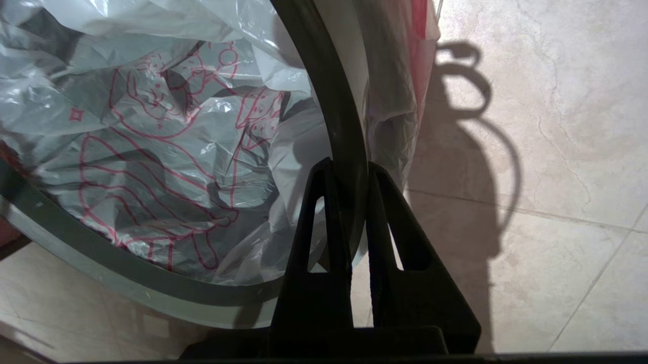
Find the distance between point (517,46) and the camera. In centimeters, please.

about 34.1 cm

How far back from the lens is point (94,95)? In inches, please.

about 8.6 in

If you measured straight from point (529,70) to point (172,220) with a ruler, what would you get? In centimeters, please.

about 38.2 cm

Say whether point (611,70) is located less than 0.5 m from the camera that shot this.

yes

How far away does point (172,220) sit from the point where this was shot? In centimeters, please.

about 22.8 cm

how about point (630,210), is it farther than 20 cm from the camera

yes

